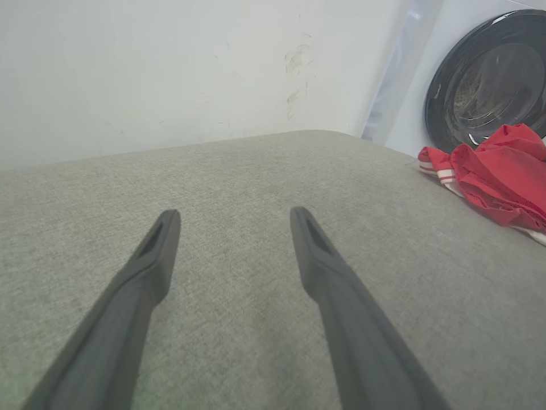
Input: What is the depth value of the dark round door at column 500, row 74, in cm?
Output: 83.7 centimetres
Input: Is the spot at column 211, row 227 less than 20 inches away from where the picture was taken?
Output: Yes
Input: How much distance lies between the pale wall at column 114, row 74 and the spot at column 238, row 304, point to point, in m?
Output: 0.415 metres
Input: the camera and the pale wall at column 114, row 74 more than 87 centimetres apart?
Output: No
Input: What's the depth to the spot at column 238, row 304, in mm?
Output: 143 millimetres
